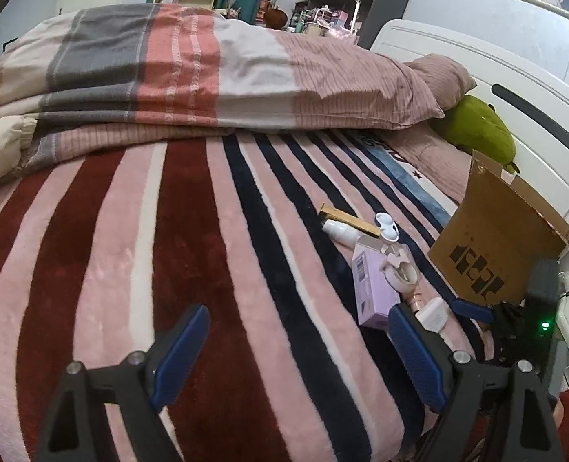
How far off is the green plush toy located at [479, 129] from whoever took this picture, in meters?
0.581
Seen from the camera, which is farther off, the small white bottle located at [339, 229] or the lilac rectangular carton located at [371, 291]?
small white bottle
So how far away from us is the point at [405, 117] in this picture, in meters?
0.573
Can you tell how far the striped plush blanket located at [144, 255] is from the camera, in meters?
0.221
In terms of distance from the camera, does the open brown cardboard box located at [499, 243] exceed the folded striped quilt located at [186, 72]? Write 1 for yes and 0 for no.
0
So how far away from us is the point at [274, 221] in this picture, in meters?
0.309
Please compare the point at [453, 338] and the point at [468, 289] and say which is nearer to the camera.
point at [453, 338]
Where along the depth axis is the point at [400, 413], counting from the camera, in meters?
0.159
